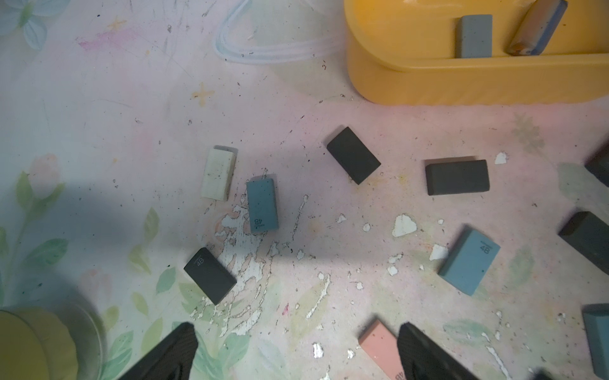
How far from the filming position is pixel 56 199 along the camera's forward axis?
22.3cm

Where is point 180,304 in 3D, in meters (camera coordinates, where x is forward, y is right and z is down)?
(0.200, -0.111, 0.092)

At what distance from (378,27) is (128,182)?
0.28 metres

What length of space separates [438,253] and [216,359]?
21.3 centimetres

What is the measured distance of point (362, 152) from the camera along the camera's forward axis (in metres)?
0.19

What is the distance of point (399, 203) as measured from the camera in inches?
7.41

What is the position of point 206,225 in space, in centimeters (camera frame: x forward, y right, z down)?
(20.5, -8.9, 2.4)

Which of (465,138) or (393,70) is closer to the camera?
(393,70)

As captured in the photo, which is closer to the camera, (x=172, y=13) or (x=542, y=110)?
(x=542, y=110)

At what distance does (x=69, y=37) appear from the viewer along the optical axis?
24.3 cm

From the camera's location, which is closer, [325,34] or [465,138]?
[465,138]

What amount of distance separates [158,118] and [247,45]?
4.55 inches

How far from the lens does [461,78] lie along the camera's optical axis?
0.472ft

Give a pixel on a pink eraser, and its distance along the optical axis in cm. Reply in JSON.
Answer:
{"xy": [379, 341], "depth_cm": 17.2}

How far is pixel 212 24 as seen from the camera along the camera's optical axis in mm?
225

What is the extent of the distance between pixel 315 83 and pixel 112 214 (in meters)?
0.24

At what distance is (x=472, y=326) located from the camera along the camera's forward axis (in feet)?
0.57

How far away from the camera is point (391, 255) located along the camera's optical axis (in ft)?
0.60
